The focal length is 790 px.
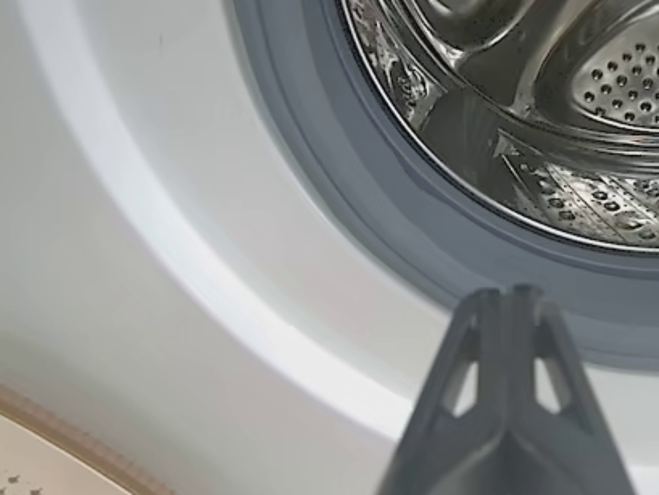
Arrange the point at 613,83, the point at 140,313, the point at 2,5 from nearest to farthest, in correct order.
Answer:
the point at 2,5, the point at 140,313, the point at 613,83

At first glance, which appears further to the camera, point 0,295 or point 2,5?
point 0,295

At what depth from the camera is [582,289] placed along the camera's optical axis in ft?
1.253

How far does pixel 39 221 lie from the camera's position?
41.8 centimetres

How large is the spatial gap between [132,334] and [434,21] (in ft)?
1.333

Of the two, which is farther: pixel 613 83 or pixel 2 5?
pixel 613 83

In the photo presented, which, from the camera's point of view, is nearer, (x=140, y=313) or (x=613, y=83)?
(x=140, y=313)

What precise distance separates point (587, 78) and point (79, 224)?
465mm

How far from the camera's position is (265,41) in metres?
0.341

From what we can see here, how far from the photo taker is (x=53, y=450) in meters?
0.430

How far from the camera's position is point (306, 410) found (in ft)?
1.418

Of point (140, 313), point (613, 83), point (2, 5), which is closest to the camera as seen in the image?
point (2, 5)

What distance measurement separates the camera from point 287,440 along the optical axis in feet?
1.486

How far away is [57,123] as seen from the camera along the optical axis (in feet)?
1.242

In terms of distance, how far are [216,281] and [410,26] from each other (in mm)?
377

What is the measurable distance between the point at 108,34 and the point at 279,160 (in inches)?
3.36

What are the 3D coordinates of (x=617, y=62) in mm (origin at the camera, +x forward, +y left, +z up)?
(672, -250, 165)

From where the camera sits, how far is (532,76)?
69.9cm

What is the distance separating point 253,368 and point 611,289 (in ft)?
0.611

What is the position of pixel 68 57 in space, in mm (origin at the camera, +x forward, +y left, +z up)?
(368, 106, 79)

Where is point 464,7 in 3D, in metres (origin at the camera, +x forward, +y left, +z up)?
(0.688, -0.116, 0.208)

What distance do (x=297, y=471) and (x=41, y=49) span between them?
253 mm

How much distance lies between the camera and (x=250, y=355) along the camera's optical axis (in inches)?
16.56
